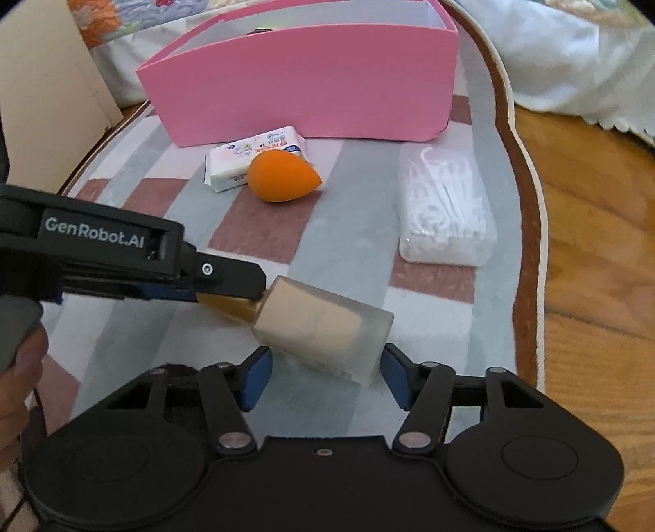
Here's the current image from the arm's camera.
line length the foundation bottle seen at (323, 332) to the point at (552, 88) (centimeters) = 39.5
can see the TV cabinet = no
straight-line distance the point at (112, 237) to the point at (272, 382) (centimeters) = 11.7
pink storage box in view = yes
